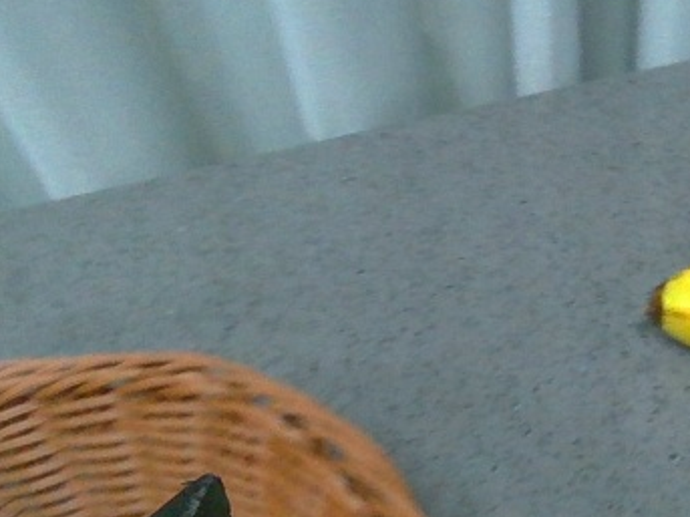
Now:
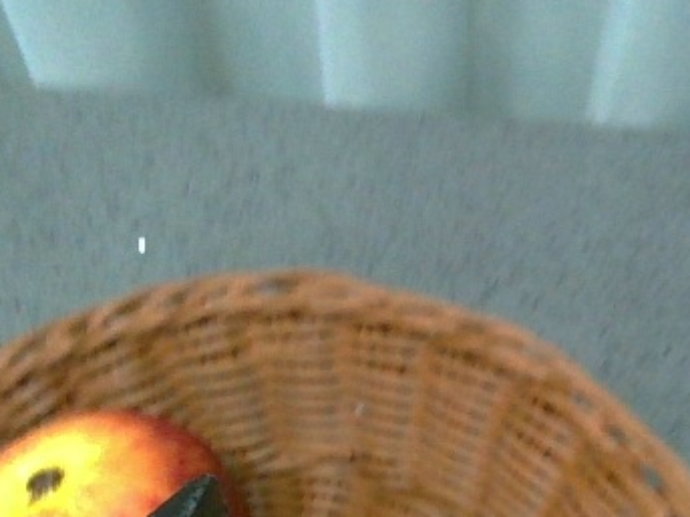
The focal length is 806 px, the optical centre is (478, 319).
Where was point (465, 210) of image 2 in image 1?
[201, 257]
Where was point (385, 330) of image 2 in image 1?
[76, 394]
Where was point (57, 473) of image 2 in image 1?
out of view
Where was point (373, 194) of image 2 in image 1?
[109, 269]
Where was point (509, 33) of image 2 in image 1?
[207, 80]
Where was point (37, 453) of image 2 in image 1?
out of view
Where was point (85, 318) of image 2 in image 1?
out of view
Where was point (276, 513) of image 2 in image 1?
out of view
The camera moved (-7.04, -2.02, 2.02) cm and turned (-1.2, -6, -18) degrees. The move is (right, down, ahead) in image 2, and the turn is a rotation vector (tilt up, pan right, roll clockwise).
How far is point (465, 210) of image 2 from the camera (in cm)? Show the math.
In image 1: (201, 257)
Lens distortion: small
With the camera's turn undone = (201, 257) rotated by (1.2, 6, 18) degrees = (325, 175)
Shift in x = 325 - 465 = -140 px
Pixels from centre = 325 - 478 = -153 px
Depth = (focal length * move right - pixels from centre * move ahead) / shift = (806 * (-7.04) - (-153) * 2.02) / (-140) = (-5674.24 - (-309.06)) / (-140) = -5365.18 / (-140) = 38.3 cm
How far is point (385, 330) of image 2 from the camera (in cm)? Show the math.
In image 1: (76, 394)
Lens distortion: small
With the camera's turn undone = (76, 394) rotated by (1.2, 6, 18) degrees = (175, 265)
Shift in x = 175 - 385 = -210 px
Pixels from centre = 175 - 478 = -303 px
Depth = (focal length * move right - pixels from centre * move ahead) / shift = (806 * (-7.04) - (-303) * 2.02) / (-210) = (-5674.24 - (-612.06)) / (-210) = -5062.18 / (-210) = 24.1 cm
